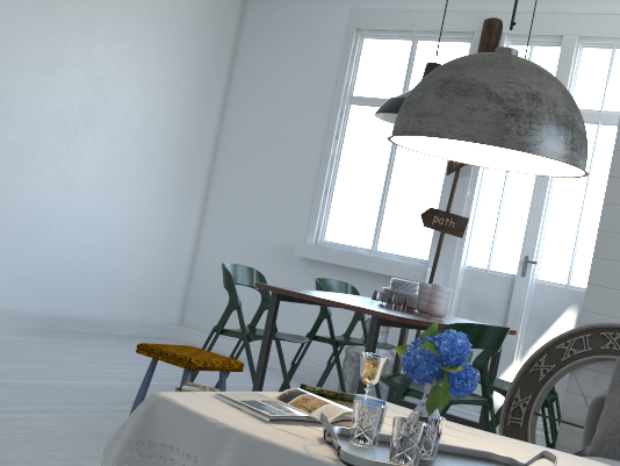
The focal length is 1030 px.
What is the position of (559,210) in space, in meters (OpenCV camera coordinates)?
(2.02, -0.18, 8.34)

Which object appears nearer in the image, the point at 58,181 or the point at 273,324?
the point at 273,324

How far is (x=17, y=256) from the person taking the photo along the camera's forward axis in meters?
8.99

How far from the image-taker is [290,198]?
998 cm

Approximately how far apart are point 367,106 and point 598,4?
2329mm

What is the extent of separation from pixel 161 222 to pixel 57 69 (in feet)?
6.44

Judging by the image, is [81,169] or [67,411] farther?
[81,169]

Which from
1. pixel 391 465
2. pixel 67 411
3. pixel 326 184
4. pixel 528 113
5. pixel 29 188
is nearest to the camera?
pixel 391 465

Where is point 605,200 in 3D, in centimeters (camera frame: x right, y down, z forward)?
(160, -18, 558)

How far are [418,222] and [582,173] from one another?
19.9ft

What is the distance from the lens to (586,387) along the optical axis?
5.51 meters

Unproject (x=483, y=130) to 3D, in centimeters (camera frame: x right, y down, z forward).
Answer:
(47, -28, 279)

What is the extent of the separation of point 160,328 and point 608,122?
4855mm

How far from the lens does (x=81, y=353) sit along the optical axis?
8.30 meters

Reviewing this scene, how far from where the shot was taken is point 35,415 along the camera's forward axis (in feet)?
18.7

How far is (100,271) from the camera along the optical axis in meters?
9.73

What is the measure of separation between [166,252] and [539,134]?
25.8ft

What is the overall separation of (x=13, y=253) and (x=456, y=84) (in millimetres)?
6794

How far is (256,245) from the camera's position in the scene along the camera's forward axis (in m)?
10.2

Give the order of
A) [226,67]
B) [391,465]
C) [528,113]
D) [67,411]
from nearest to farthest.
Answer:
[391,465] → [528,113] → [67,411] → [226,67]

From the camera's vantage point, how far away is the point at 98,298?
976 cm

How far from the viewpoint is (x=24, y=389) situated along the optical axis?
6.37 metres

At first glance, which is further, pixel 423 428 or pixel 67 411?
pixel 67 411
